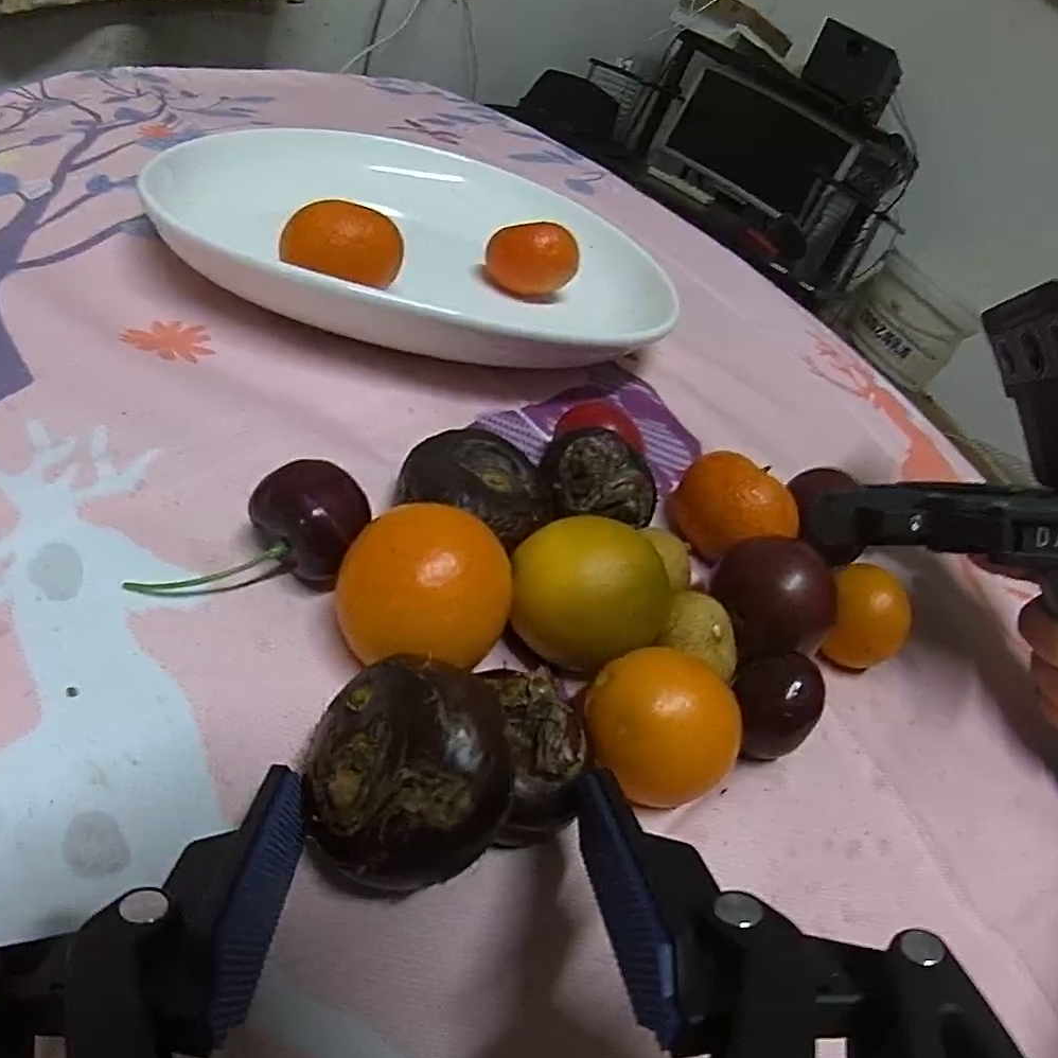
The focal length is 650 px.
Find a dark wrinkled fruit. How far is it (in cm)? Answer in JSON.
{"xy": [409, 765], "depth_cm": 10.1}
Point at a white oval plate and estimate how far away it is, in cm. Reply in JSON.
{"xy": [222, 196], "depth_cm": 25.7}
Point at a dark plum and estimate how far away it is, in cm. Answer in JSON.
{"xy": [780, 693], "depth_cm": 14.7}
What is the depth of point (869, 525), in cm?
18.9
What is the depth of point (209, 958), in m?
0.067
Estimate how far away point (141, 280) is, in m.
0.212
